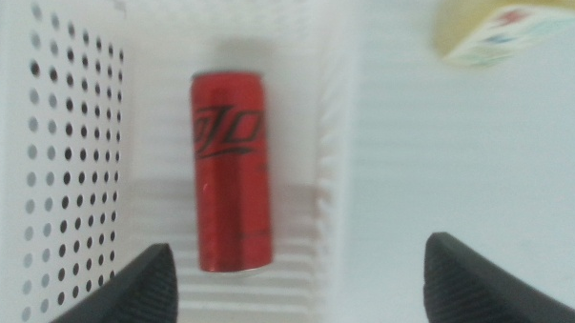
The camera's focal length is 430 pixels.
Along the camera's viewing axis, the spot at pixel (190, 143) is 0.337 meters out.
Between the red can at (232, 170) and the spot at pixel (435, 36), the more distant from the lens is the spot at pixel (435, 36).
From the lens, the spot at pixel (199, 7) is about 0.302 meters away.
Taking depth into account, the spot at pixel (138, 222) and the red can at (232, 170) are 0.112 meters apart.
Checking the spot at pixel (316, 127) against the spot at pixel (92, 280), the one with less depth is the spot at pixel (92, 280).
